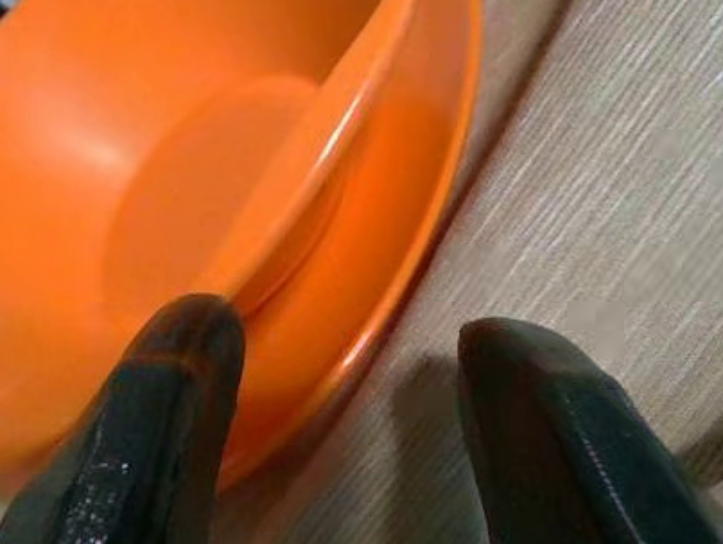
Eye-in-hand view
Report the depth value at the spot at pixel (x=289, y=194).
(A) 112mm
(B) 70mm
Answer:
A
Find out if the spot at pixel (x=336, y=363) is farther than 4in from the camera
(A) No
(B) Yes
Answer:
B
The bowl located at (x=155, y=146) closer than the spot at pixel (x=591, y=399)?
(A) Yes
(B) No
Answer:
B
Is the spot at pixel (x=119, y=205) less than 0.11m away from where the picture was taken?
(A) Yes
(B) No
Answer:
B
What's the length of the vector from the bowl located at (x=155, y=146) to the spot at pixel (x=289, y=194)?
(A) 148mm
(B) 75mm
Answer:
A
